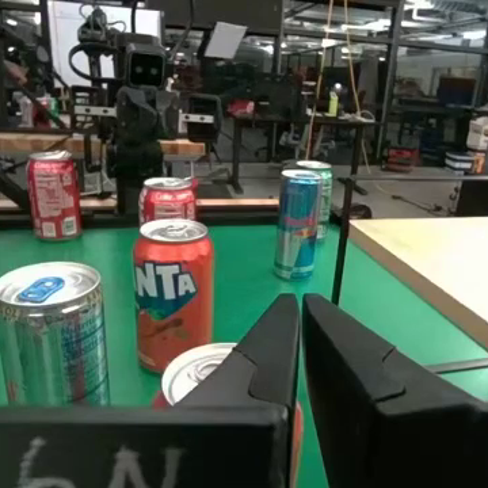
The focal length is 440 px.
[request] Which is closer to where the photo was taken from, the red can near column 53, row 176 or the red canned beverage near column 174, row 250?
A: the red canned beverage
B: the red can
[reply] A: the red canned beverage
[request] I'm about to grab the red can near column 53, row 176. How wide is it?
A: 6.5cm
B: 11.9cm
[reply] A: 6.5cm
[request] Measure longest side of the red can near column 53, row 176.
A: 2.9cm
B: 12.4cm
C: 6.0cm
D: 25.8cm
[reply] B: 12.4cm
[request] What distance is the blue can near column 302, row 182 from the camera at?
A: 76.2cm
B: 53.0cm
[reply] B: 53.0cm
